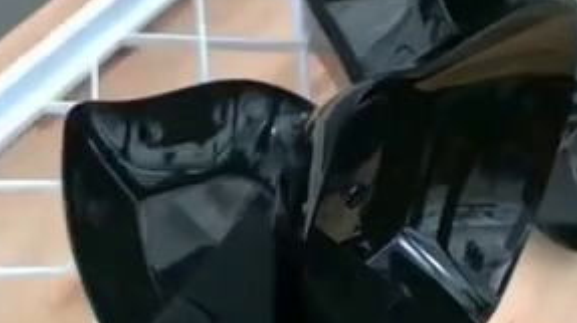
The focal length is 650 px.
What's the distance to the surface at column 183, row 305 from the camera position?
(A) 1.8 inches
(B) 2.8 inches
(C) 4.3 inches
(B) 2.8 inches

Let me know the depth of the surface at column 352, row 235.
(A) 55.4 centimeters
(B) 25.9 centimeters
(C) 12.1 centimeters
(C) 12.1 centimeters

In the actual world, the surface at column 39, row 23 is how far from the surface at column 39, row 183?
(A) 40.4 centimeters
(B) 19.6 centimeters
(B) 19.6 centimeters

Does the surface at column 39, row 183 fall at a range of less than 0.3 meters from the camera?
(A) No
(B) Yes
(B) Yes

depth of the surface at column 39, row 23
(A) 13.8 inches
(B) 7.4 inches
(A) 13.8 inches

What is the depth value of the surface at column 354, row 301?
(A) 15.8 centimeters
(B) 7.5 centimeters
(B) 7.5 centimeters

